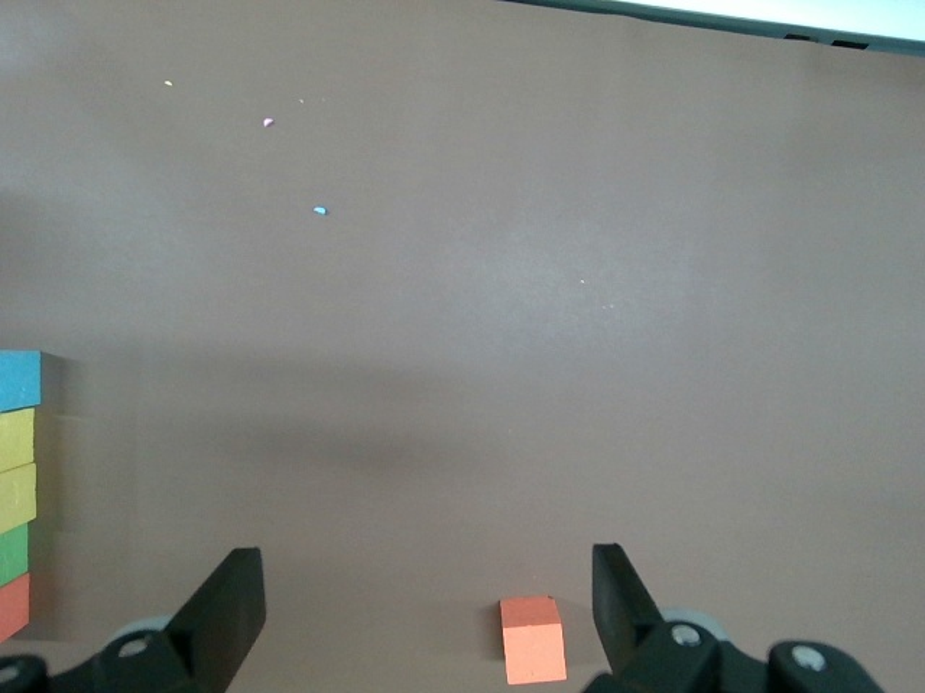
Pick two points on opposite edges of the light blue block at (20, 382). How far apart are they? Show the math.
Real size ≈ 5.9 cm
Endpoints: (20, 351), (20, 407)
Size in pixels = 407 - 351 = 56 px
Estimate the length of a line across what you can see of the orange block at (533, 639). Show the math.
Real size ≈ 6.0 cm
Endpoints: (503, 642), (562, 637)
Size in pixels = sqrt((562 - 503)^2 + (642 - 637)^2) = 59 px
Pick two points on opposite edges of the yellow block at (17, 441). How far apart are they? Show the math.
Real size ≈ 6.0 cm
Endpoints: (17, 410), (17, 467)
Size in pixels = 467 - 410 = 57 px
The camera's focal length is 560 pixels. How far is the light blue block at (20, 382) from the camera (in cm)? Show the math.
Distance from the camera = focal length * real size / size in pixels = 560 * 5.9 / 56 = 59.0 cm
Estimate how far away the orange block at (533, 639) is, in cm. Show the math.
Distance from the camera = focal length * real size / size in pixels = 560 * 6.0 / 59 = 56.9 cm
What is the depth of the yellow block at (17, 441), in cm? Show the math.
Distance from the camera = focal length * real size / size in pixels = 560 * 6.0 / 57 = 58.9 cm
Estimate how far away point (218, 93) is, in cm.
58.4
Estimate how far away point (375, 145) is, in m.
0.587
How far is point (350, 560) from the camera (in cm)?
61.5
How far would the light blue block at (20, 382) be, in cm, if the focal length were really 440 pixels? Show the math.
Distance from the camera = focal length * real size / size in pixels = 440 * 5.9 / 56 = 46.4 cm
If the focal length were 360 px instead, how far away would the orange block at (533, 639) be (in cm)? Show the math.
Distance from the camera = focal length * real size / size in pixels = 360 * 6.0 / 59 = 36.6 cm
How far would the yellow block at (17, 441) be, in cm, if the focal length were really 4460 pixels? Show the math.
Distance from the camera = focal length * real size / size in pixels = 4460 * 6.0 / 57 = 469.5 cm
